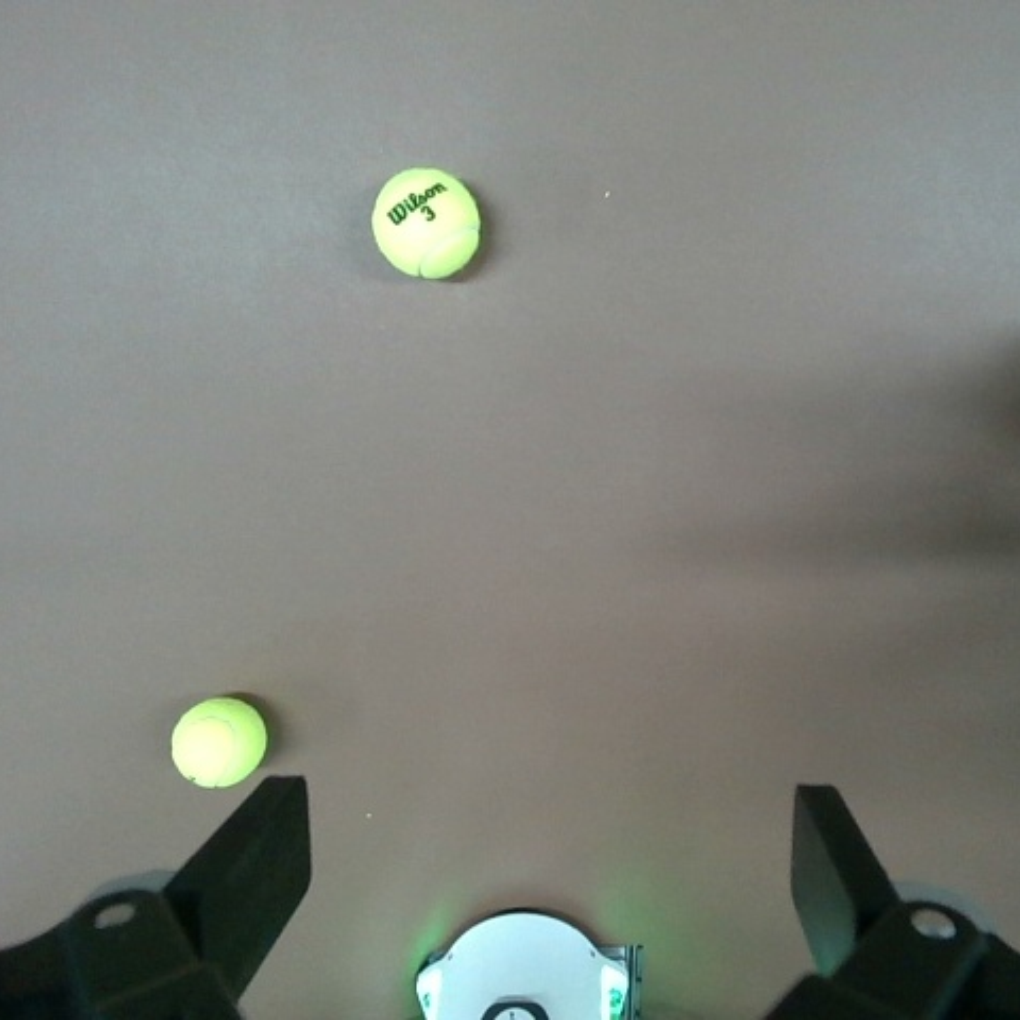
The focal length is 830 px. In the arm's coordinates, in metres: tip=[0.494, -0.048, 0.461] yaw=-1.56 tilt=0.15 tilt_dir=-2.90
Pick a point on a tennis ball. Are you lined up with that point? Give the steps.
Tennis ball: pixel (423, 222)
Going straight down, the gripper lands at: (567, 458)
Error right in the picture ≈ -0.085 m
Error up in the picture ≈ 0.163 m
Picture right, in the arm's axes = (cos(yaw), sin(yaw)) = (cos(-1.56), sin(-1.56)) = (0.011, -1.000)
Picture up, in the arm's axes = (-sin(yaw), cos(yaw)) = (1.000, 0.011)
Move = error right · picture right + error up · picture up = -0.085 · (0.011, -1.000) + 0.163 · (1.000, 0.011) = (0.162, 0.087) m
Target = tip + move = (0.494, -0.048) + (0.162, 0.087) = (0.656, 0.039) m
Distance to move = √(0.162² + 0.087²) = 0.184 m
Lined up (within 0.02 m)? 0.184 ≥ 0.02, so no
